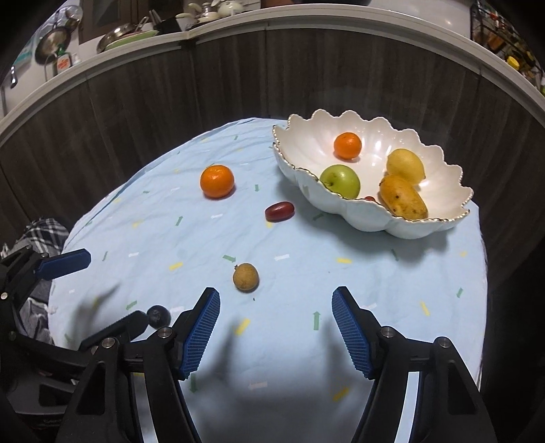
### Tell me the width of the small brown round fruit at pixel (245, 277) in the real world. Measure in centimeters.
Looks like 2.2 cm.

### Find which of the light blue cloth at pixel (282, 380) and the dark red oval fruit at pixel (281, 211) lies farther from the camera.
The dark red oval fruit is deeper.

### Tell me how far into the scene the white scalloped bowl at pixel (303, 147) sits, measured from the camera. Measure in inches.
It's roughly 12.0 in from the lens.

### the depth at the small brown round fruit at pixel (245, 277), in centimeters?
17.1 cm.

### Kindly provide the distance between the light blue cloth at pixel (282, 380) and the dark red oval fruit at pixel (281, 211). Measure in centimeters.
Somewhere around 16.8 cm.

